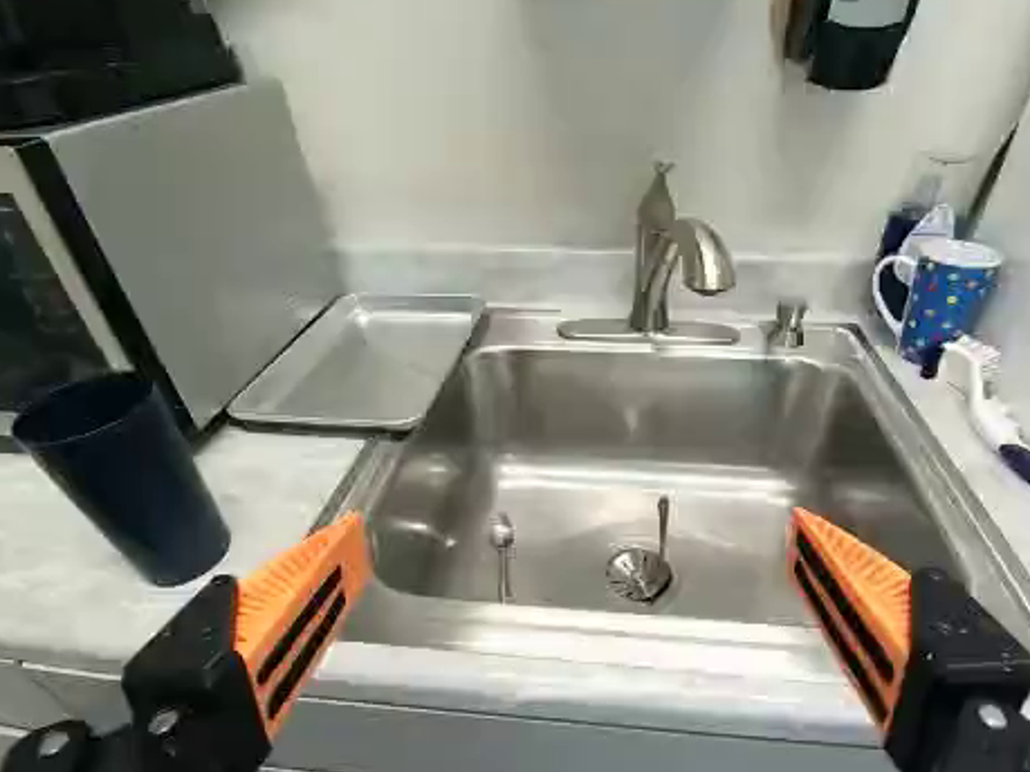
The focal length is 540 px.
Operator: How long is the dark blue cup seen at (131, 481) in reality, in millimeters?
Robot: around 182 mm
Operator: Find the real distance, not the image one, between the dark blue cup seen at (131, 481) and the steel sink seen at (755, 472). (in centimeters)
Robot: around 73.2 cm
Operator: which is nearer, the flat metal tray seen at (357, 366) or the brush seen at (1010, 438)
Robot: the brush
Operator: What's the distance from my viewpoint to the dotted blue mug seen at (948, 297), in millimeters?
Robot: around 656 mm
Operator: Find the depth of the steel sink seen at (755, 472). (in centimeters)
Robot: around 80.8 cm
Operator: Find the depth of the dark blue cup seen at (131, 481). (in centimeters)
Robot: around 38.6 cm
